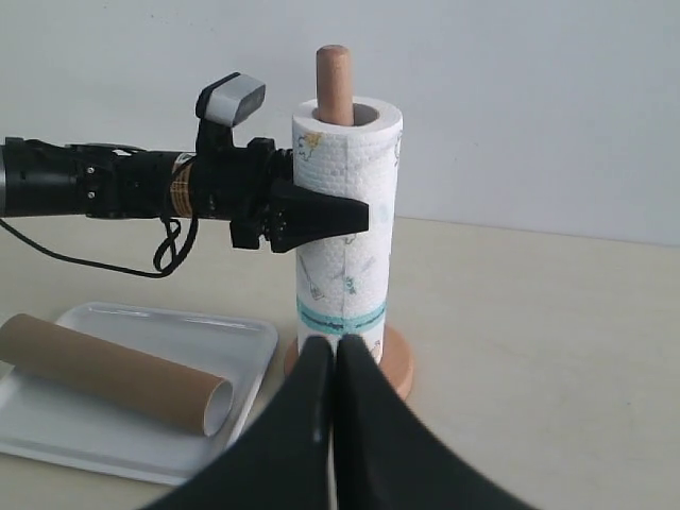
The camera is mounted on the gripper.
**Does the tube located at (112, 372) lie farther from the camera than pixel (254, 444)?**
yes

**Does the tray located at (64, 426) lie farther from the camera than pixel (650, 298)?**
no

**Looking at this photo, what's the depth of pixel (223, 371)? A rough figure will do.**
54 cm

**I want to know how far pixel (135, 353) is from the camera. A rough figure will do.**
50 cm

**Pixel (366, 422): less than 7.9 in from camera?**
yes

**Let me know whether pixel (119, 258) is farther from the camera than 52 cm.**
yes

